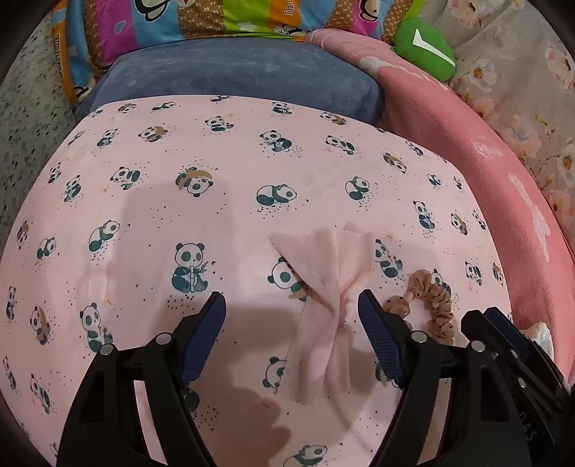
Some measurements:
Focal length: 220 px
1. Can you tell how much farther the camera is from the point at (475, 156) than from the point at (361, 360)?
I'd say 18.6 cm.
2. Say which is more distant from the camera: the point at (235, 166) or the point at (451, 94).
the point at (451, 94)
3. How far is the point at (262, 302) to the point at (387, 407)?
Best guess: 11.9 cm.
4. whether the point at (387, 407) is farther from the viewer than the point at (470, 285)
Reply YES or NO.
NO
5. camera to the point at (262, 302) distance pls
I'd estimate 13.2 cm.
